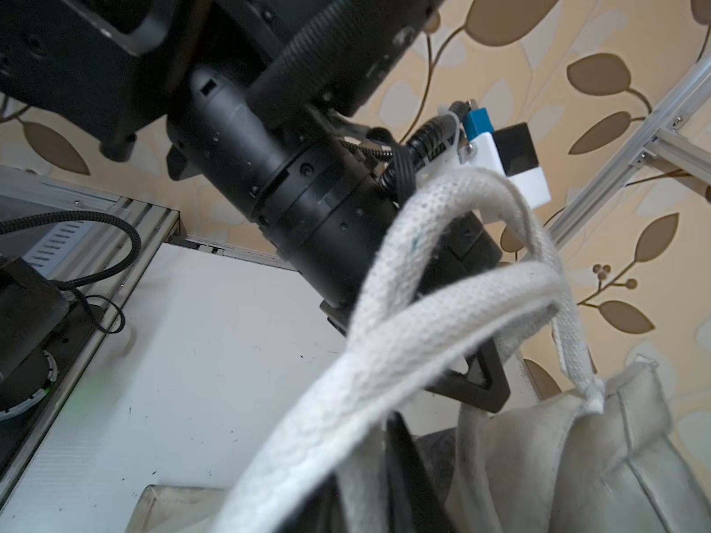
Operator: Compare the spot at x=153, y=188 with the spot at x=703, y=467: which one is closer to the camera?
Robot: spot at x=703, y=467
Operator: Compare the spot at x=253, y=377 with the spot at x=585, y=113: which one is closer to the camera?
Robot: spot at x=253, y=377
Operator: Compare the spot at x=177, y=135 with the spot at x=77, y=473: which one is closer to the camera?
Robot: spot at x=177, y=135
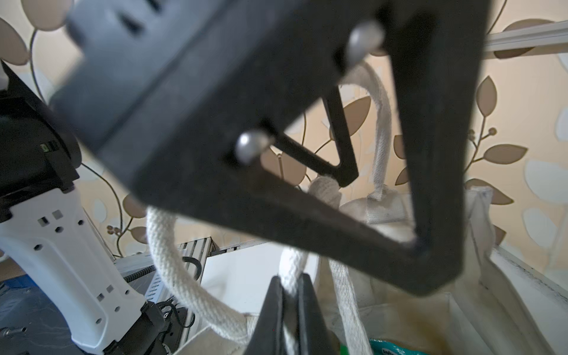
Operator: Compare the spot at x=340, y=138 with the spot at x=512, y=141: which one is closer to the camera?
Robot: spot at x=340, y=138
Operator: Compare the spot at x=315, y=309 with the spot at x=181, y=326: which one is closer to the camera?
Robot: spot at x=315, y=309
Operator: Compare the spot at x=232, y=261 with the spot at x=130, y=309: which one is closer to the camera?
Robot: spot at x=130, y=309
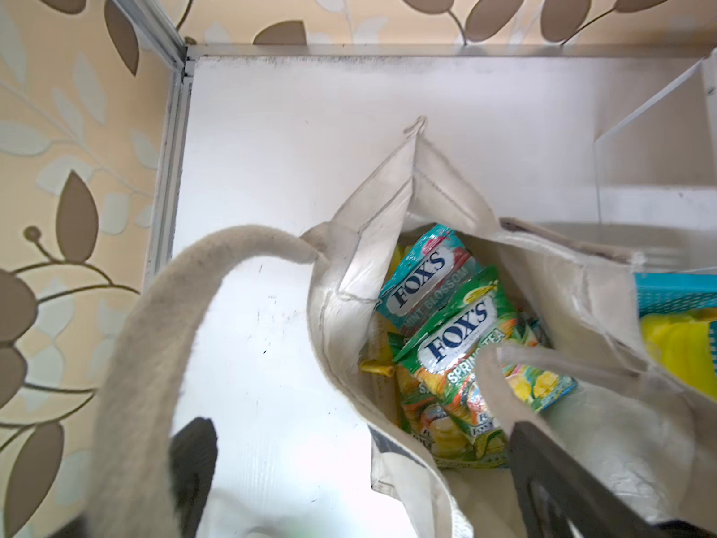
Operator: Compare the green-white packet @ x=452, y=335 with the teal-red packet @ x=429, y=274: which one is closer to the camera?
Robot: green-white packet
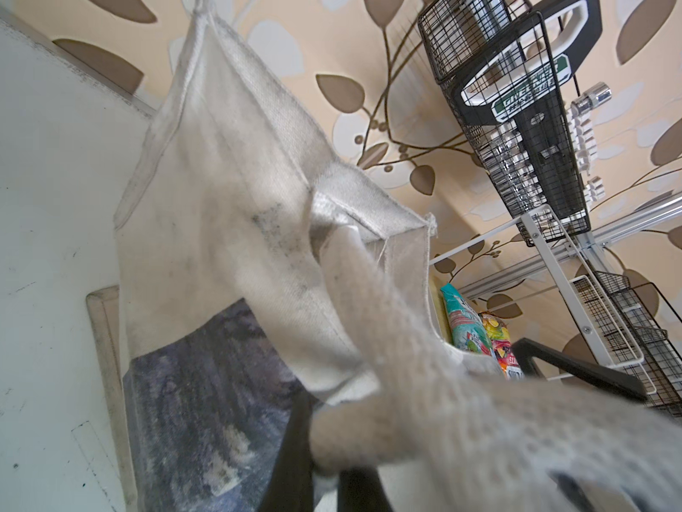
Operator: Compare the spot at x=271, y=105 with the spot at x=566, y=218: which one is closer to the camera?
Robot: spot at x=271, y=105
